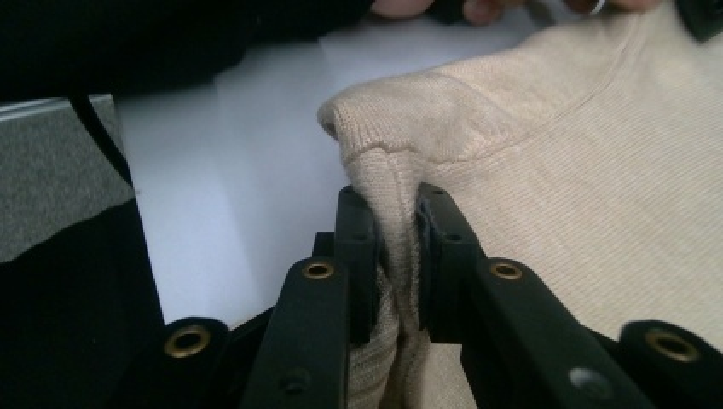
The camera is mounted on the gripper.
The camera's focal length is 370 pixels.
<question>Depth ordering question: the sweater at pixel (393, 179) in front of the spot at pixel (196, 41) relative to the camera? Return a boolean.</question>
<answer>True</answer>
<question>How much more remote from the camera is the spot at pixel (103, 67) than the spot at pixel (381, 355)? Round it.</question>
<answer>5 cm</answer>
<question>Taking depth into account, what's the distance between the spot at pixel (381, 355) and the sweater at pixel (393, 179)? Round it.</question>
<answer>4 cm</answer>
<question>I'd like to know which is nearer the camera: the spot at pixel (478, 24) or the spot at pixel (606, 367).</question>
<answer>The spot at pixel (606, 367)</answer>
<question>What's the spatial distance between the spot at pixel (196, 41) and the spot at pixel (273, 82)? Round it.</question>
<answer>3 cm</answer>
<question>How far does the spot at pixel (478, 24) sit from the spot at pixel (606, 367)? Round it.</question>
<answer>19 cm</answer>
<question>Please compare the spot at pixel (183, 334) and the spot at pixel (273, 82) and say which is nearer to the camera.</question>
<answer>The spot at pixel (183, 334)</answer>
